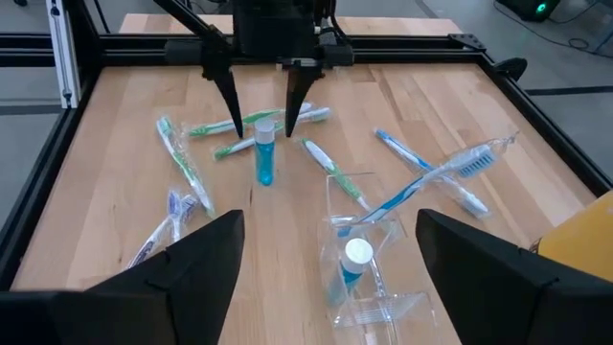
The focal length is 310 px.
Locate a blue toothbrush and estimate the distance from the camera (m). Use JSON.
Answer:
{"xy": [420, 187], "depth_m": 0.262}

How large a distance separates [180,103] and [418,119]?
38.1 cm

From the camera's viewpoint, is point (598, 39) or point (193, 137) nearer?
point (193, 137)

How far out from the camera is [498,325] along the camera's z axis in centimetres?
6.9

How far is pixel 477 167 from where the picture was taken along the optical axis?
22.9 centimetres

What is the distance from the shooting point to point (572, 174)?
0.46 m

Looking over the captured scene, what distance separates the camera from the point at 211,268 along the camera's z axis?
76mm

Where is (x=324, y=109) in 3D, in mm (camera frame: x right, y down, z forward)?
(29, -94, 481)

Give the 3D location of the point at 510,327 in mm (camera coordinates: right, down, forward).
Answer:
(44, 33, 66)

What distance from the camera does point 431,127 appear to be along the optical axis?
0.50 meters

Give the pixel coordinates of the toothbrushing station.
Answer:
[369, 264]

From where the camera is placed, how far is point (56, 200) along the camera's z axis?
0.36 meters

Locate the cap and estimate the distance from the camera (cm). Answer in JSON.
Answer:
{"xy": [263, 129], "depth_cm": 33.5}

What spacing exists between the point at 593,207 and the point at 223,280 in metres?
0.34

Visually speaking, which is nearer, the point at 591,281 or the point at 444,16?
the point at 591,281

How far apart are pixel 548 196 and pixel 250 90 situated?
0.47 m

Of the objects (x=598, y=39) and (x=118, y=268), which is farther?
(x=598, y=39)

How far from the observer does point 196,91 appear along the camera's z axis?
50.2 centimetres

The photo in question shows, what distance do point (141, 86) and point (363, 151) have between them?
1.202 ft

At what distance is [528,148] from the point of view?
493 millimetres
